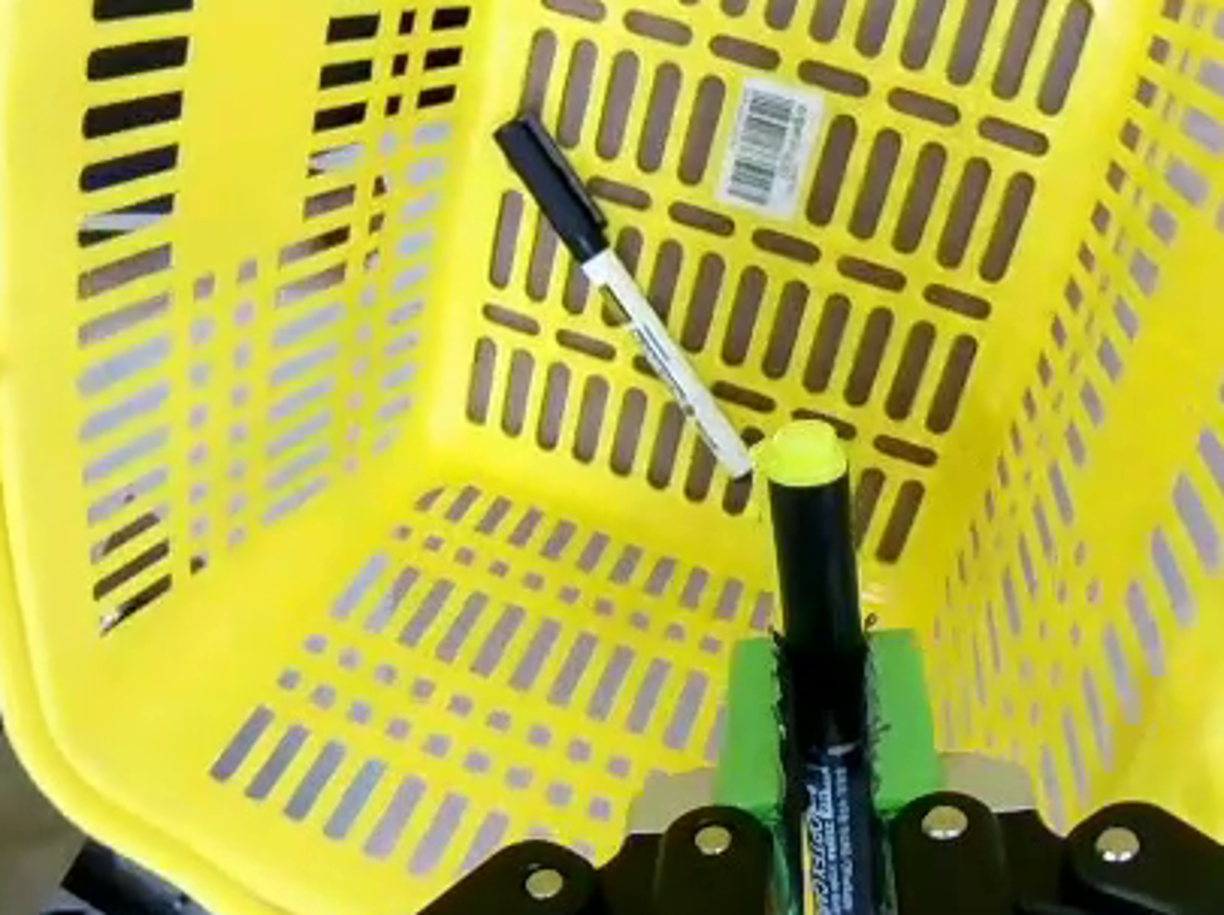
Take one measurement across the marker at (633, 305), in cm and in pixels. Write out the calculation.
True size ≈ 13.7 cm
Edge pixels: (511, 122), (746, 474)
Size in the image = sqrt((746 - 511)^2 + (474 - 122)^2) = 423 px
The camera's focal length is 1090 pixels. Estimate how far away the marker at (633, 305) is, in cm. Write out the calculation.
Depth = focal length * true size / size in the image = 1090 * 13.7 / 423 = 35.3 cm
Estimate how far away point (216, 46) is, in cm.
21.4
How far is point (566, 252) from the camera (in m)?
0.350
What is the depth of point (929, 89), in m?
0.310
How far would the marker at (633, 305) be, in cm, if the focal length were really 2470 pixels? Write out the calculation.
Depth = focal length * true size / size in the image = 2470 * 13.7 / 423 = 80.0 cm
